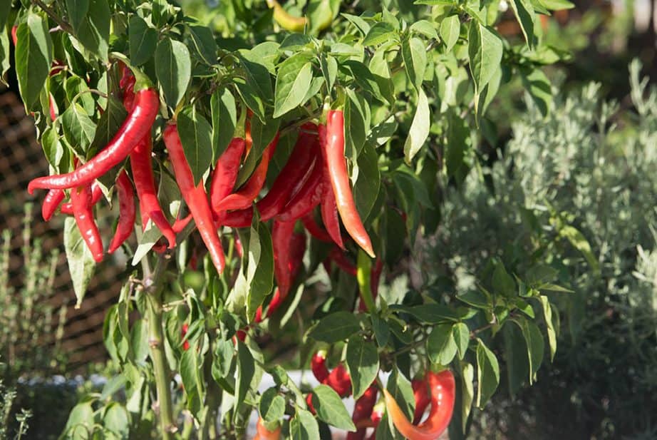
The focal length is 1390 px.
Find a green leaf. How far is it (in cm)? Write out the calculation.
Location: (33, 58)
Edges: (30, 109), (35, 13)
Apparent size = √((35 - 30)² + (109 - 13)²) = 96 px
Real size ≈ 6.5 cm
Depth = focal length · real size / apparent size = 1390 · 6.5 / 96 = 94.1 cm
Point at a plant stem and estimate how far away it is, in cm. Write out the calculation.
Location: (158, 346)
Edges: (144, 259), (167, 438)
Apparent size = √((167 - 144)² + (438 - 259)²) = 180 px
Real size ≈ 15.7 cm
Depth = focal length · real size / apparent size = 1390 · 15.7 / 180 = 121.2 cm
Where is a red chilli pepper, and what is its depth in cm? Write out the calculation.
Location: (342, 177)
Edges: (329, 110), (370, 256)
Apparent size = √((370 - 329)² + (256 - 110)²) = 152 px
Real size ≈ 11.0 cm
Depth = focal length · real size / apparent size = 1390 · 11.0 / 152 = 100.6 cm
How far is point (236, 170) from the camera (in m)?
1.035
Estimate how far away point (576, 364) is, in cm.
146.9
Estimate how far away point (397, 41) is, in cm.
101.3
